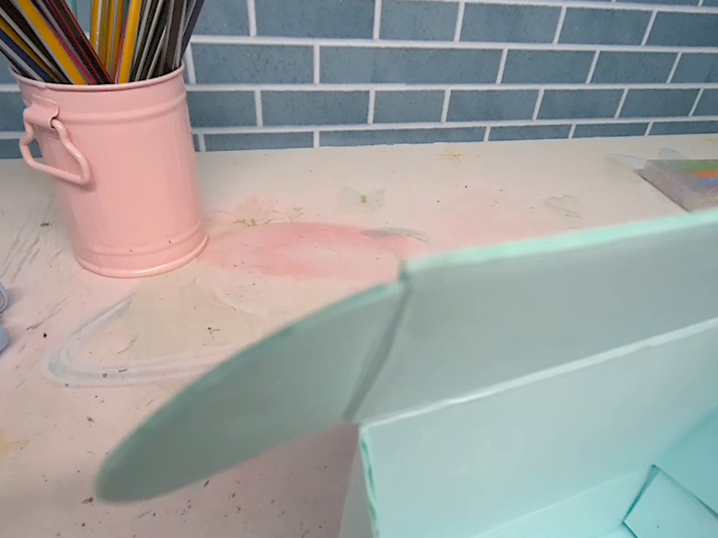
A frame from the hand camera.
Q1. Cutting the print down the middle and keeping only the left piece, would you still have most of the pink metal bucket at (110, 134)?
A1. Yes

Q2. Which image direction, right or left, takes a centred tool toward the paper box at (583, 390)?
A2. Right

